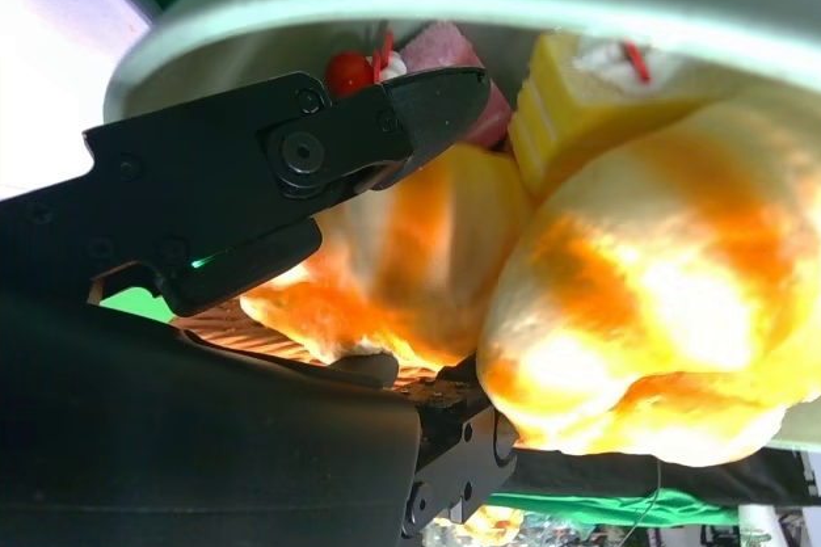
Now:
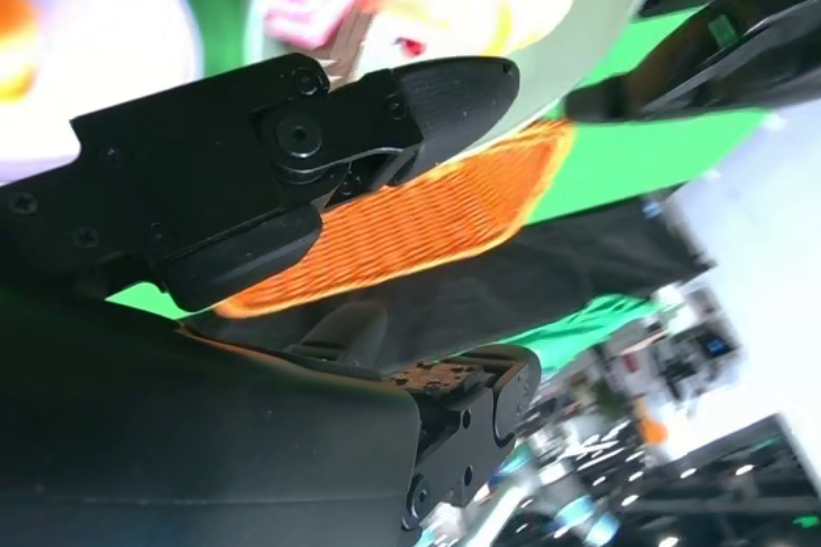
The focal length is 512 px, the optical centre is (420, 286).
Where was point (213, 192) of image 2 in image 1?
on the gripper
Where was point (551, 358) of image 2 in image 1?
[591, 524]
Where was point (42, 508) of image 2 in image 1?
on the gripper
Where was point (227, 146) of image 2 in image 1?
on the gripper
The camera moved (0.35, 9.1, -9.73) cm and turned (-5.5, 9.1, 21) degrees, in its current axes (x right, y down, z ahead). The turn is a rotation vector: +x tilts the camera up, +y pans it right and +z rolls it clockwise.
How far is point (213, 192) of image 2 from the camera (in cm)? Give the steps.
Same point in image 1: it moves with the camera, so can't triangulate
Depth ≈ 7.3 cm
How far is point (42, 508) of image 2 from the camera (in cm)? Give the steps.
Same point in image 1: it moves with the camera, so can't triangulate
Depth ≈ 4.4 cm
